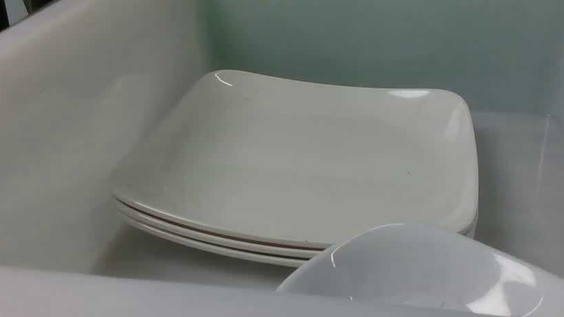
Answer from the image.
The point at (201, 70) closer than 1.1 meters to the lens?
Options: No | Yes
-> Yes
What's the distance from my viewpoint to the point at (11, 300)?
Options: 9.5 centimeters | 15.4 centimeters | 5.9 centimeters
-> 15.4 centimeters
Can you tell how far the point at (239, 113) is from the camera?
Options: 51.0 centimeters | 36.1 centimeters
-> 51.0 centimeters
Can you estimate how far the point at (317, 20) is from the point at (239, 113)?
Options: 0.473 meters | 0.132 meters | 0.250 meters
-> 0.132 meters
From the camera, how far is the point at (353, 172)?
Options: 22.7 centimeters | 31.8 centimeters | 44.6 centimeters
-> 44.6 centimeters
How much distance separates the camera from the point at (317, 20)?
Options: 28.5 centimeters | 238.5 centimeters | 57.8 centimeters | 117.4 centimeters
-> 57.8 centimeters
